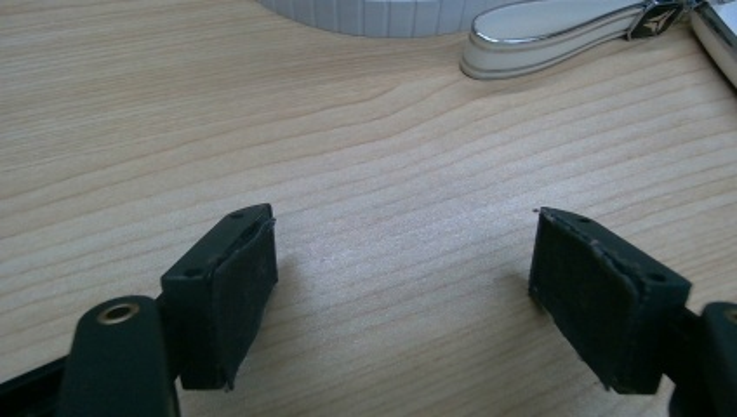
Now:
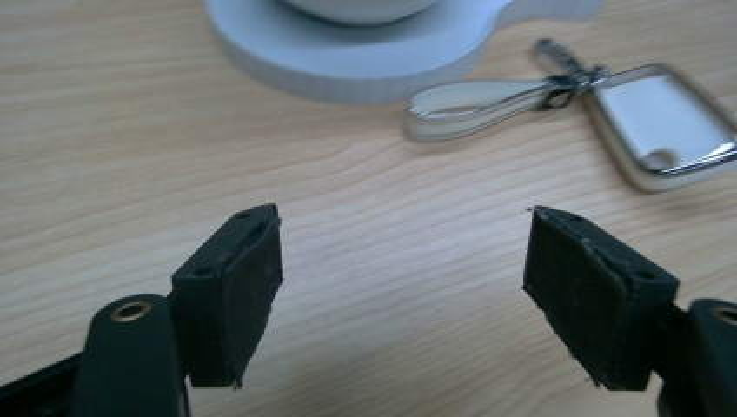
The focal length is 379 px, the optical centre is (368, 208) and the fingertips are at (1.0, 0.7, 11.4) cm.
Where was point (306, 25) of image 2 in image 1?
out of view
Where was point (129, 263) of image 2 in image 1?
[133, 230]
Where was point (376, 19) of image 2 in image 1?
out of view
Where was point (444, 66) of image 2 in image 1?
out of view
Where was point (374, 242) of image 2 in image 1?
[436, 200]
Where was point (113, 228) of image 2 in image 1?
[114, 188]
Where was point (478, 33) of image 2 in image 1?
out of view
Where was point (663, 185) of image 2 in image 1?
out of view
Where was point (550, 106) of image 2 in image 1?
[644, 32]
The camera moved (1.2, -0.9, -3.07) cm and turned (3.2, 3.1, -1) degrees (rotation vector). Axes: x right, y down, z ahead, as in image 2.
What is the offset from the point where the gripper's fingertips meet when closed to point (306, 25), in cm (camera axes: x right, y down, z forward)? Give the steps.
Match in image 1: out of view, so can't triangulate
Depth ≈ 20.0 cm
Right of the camera = (x − centre x) × depth / focal length = (306 − 368) × 20.0 / 379 = -3.3 cm
Down from the camera = (y − centre y) × depth / focal length = (25 − 208) × 20.0 / 379 = -9.7 cm
Offset = (right, down, depth) − fingertips = (-3.3, -9.7, 20.0) − (1.0, 0.7, 11.4) = (-4.3, -10.4, 8.6) cm
Between the fingers? no
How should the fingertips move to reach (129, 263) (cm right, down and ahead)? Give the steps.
Match in image 1: (133, 230)
Lens distortion: small
Corrected for the turn = (133, 230) rotated by (-3.2, -3.1, 1) degrees = (102, 248)
Disparity in x = 102 − 129 = -27 px
Pixels from centre = 102 − 368 = -266 px
Depth = (focal length × move right − pixels from centre × move ahead) / disparity = (379 × 1.2 − (-266) × (-3.07)) / (-27) = (454.8 − 816.62) / (-27) = -361.82 / (-27) = 13.4 cm
Right of the camera ≈ -8.6 cm
Down from the camera ≈ 1.9 cm
Offset = (right, down, depth) − fingertips = (-8.6, 1.9, 13.4) − (1.0, 0.7, 11.4) = (-9.6, 1.2, 2.0) cm
Between the fingers? no
